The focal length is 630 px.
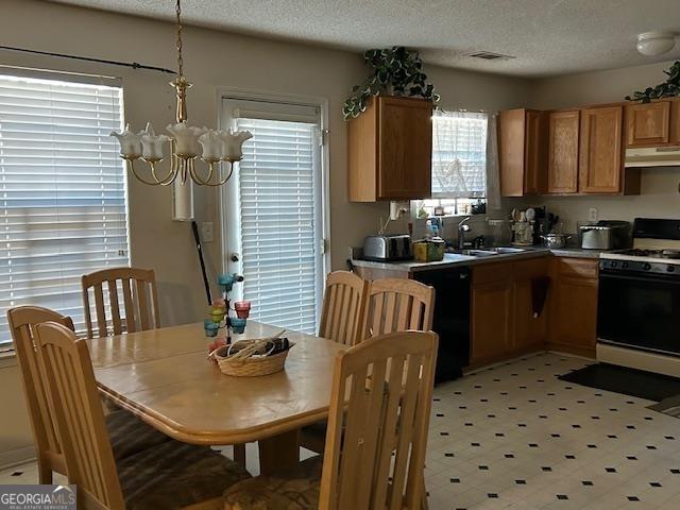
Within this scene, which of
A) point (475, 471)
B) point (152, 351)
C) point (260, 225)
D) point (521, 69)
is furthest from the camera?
point (521, 69)

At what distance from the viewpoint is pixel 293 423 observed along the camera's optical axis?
1.93 m

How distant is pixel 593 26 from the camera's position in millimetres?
4055

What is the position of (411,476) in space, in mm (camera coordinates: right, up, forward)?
(228, -706, 2020)

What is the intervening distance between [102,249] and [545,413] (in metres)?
2.92

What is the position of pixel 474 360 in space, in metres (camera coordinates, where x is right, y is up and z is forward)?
(1.05, -0.82, 4.93)

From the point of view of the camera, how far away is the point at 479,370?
5.04 metres

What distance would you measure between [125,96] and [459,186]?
303 cm

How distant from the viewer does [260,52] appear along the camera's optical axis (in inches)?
167

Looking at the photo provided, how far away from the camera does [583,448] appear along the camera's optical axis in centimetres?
353

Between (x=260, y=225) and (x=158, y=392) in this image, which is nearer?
(x=158, y=392)

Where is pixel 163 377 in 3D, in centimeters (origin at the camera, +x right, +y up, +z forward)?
(-66, -46, 237)

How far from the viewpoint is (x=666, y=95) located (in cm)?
493

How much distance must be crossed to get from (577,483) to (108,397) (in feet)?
7.39

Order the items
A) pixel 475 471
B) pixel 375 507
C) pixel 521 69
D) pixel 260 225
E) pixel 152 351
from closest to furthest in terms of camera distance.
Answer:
pixel 375 507 < pixel 152 351 < pixel 475 471 < pixel 260 225 < pixel 521 69

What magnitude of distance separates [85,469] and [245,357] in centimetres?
64

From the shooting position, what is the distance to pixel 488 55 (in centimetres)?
493

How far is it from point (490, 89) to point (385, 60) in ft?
5.22

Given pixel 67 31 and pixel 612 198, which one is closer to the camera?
pixel 67 31

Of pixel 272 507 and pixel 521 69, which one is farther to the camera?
pixel 521 69

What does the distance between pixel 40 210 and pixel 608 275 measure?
162 inches

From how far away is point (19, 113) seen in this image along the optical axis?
3324 millimetres

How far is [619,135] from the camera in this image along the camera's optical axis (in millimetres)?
5219
